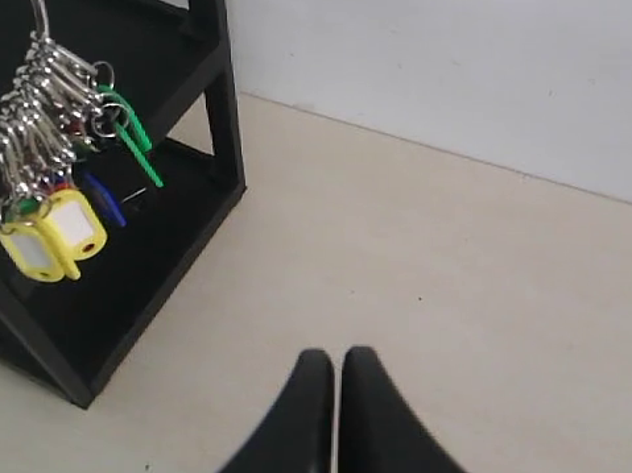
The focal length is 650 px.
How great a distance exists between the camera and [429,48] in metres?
0.523

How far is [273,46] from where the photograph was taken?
0.588 metres

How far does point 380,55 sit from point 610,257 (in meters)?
0.264

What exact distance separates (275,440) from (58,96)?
0.814 ft

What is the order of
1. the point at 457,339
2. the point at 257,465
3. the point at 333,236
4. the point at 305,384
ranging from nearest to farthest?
1. the point at 257,465
2. the point at 305,384
3. the point at 457,339
4. the point at 333,236

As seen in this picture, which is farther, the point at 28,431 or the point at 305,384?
the point at 28,431

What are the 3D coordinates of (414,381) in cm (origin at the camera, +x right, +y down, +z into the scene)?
(7.5, 11.0, 49.5)

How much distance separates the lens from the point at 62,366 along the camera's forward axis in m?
0.422

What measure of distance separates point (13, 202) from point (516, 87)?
1.275 ft

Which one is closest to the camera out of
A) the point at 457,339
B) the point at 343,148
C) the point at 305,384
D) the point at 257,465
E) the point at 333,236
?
the point at 257,465

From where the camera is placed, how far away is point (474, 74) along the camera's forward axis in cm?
52.9

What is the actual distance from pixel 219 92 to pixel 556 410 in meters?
0.341

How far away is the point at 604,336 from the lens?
516mm

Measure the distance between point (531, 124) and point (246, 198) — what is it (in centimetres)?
25.8

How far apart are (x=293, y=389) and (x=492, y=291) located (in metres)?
0.464

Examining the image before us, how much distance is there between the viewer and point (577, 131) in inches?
21.24

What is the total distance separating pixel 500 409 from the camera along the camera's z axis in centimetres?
48.4

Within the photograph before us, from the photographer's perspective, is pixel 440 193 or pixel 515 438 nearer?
pixel 515 438

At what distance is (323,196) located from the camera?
1.930ft

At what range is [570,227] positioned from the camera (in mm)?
573

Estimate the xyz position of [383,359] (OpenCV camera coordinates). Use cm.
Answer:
(5.2, 9.5, 50.4)

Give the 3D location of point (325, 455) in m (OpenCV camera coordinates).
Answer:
(0.001, 0.028, 0.083)

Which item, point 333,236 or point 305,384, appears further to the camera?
point 333,236
